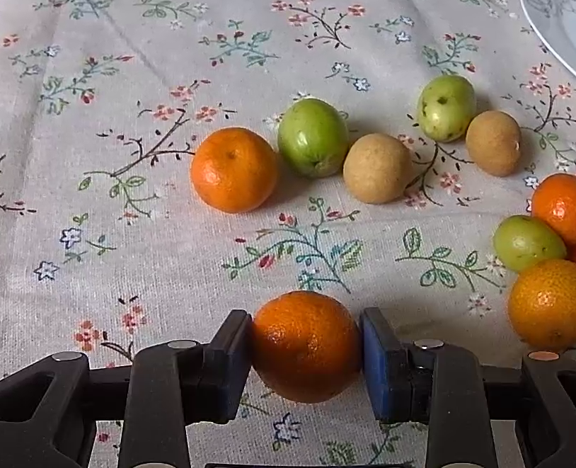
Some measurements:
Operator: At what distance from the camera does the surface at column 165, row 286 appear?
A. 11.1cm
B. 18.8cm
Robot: B. 18.8cm
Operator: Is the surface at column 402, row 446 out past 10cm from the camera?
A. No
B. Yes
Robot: B. Yes
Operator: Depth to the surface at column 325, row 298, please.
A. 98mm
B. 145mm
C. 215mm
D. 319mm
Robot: B. 145mm
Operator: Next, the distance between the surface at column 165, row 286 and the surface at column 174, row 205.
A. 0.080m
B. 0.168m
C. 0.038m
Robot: C. 0.038m
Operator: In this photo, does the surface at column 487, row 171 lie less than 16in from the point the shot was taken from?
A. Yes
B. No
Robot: A. Yes
